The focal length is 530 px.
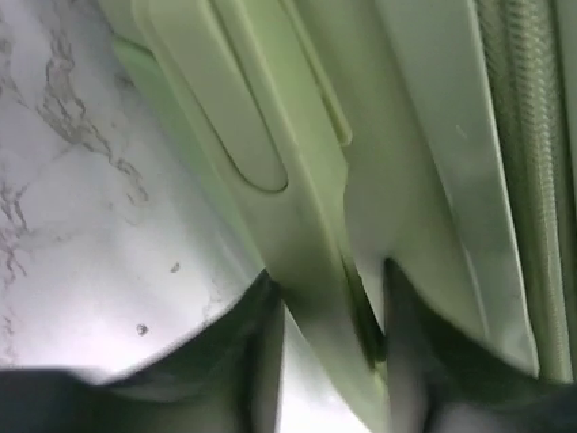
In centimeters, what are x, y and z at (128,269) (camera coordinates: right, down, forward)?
(-4.9, 1.6, 17.0)

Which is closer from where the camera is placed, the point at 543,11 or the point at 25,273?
the point at 543,11

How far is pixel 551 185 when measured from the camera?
0.090m

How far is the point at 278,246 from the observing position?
11.6 centimetres

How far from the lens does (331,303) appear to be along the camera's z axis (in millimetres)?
124

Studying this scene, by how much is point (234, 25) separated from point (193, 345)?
0.053 meters

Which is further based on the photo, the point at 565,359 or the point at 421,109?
the point at 565,359

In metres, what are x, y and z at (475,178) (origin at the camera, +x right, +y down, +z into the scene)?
(0.035, -0.007, 0.096)

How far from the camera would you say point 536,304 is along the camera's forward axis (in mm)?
118

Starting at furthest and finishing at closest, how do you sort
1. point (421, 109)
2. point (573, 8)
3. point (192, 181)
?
point (192, 181) → point (421, 109) → point (573, 8)

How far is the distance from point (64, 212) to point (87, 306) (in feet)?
0.093

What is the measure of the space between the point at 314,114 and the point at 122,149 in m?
0.086

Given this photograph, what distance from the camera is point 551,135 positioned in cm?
8.3

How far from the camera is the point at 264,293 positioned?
0.117 meters

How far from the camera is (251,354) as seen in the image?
89mm

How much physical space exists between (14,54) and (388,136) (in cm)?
9.8

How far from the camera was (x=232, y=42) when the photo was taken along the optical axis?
0.281 feet

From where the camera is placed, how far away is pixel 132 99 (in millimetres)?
167

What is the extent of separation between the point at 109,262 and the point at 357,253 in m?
0.077

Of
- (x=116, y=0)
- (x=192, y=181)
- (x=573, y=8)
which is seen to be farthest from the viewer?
(x=192, y=181)

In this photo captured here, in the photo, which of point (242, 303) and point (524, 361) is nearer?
point (242, 303)

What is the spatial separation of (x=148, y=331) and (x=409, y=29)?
0.443ft

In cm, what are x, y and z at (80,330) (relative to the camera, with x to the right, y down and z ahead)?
(-5.9, 3.3, 15.8)
